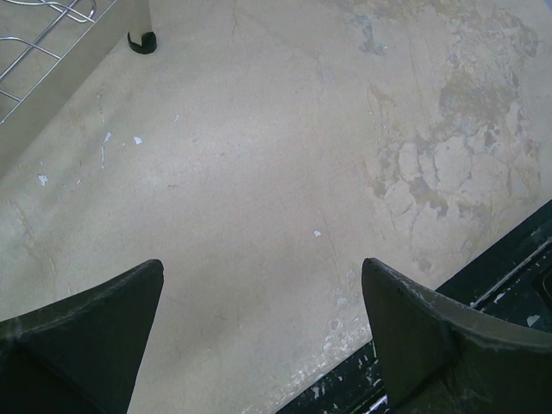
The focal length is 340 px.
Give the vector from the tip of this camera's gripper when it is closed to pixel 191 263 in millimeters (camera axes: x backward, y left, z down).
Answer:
(-103, 59, 15)

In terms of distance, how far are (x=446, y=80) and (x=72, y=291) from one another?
425mm

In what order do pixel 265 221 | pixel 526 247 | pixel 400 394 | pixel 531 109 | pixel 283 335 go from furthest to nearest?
pixel 531 109
pixel 526 247
pixel 265 221
pixel 283 335
pixel 400 394

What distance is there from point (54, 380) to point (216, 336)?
17.4cm

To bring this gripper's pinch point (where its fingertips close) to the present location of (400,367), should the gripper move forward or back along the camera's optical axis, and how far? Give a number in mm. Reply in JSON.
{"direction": "back", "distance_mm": 45}

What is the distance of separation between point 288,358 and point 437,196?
214mm

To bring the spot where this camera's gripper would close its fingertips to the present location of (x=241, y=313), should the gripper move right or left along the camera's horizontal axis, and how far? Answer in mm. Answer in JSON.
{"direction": "left", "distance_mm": 21}

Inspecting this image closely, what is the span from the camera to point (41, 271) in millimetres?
222

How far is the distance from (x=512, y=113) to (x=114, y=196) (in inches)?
17.70

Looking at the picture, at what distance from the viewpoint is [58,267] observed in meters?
0.225

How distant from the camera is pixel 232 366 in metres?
0.239

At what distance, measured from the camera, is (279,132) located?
30.5 cm

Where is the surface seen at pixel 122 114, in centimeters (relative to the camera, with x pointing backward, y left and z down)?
(-26.9, 12.7, -7.7)

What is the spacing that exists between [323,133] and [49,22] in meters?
0.249

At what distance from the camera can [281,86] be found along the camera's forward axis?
32.0 cm

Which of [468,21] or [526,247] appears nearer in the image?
[526,247]

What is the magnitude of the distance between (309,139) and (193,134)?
0.104 metres

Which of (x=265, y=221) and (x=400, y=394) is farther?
(x=265, y=221)

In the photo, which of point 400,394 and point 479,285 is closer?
point 400,394

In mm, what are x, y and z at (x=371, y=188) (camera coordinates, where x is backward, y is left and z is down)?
(-315, -85, -20)

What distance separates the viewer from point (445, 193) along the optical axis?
33.9cm

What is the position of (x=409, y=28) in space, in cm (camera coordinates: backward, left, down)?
(-39.7, -15.4, -21.7)

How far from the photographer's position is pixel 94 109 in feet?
0.863

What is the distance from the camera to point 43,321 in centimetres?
7.9

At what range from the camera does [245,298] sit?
0.836 ft

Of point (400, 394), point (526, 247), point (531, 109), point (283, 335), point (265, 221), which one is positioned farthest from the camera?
point (531, 109)

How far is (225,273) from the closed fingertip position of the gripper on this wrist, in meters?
0.115
